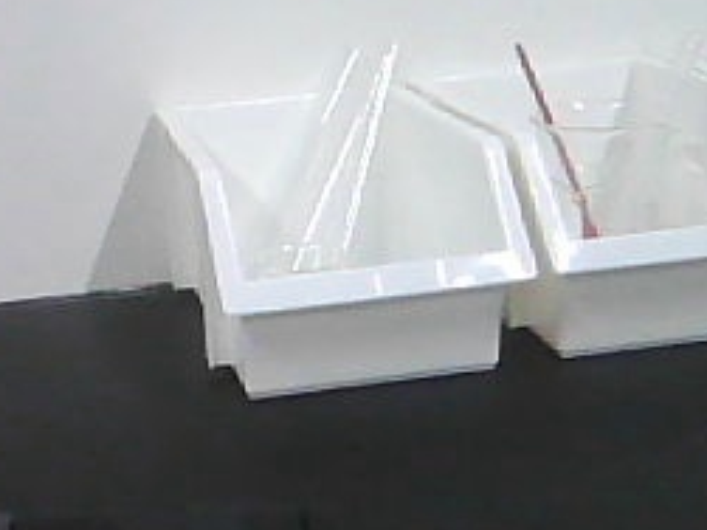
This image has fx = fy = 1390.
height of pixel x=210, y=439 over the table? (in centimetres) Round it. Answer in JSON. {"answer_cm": 0}
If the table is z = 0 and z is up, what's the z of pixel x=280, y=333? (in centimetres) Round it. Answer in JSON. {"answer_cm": 4}
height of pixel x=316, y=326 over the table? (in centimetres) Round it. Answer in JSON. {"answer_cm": 4}
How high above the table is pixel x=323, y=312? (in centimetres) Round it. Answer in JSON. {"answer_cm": 5}
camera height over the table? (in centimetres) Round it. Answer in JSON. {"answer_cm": 27}
